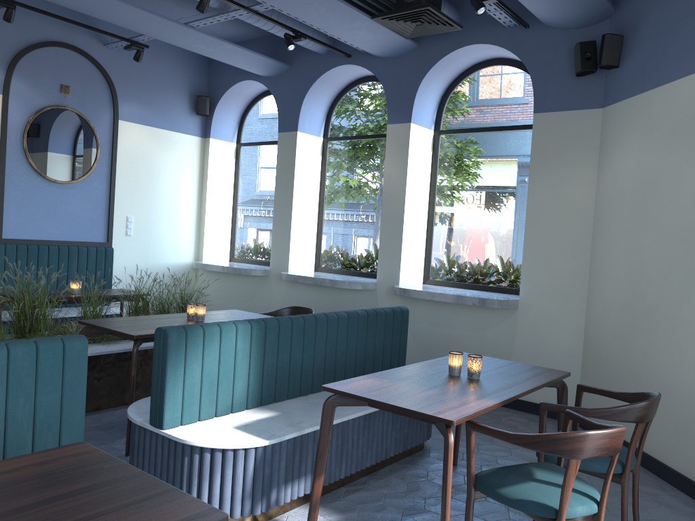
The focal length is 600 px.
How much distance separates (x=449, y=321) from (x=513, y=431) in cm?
138

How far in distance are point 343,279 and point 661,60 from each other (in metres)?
3.62

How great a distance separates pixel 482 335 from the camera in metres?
5.68

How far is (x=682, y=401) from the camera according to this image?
3.86 m

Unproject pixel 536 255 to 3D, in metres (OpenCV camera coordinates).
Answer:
(1.69, -0.05, 5.37)

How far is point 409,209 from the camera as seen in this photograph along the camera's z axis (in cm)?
631

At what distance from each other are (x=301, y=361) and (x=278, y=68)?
15.1 ft

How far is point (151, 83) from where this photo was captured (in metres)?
7.53

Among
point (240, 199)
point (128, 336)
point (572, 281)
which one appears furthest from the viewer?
point (240, 199)

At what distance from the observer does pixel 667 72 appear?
422 centimetres

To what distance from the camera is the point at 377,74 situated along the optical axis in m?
6.47

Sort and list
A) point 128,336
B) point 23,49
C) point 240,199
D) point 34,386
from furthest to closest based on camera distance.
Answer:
1. point 240,199
2. point 23,49
3. point 128,336
4. point 34,386

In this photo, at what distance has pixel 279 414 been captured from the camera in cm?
334

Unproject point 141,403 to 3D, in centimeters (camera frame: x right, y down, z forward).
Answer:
(-115, 80, 336)

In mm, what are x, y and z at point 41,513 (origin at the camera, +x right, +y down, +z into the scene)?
(-723, 597, 1420)

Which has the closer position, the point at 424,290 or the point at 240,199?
the point at 424,290

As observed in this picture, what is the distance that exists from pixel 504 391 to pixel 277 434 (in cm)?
114

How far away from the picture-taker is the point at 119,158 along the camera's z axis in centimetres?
726

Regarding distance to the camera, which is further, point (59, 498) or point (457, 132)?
point (457, 132)

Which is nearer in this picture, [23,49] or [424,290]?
[424,290]

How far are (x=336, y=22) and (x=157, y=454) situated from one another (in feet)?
13.3

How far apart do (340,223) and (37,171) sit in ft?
11.2

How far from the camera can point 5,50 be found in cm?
617
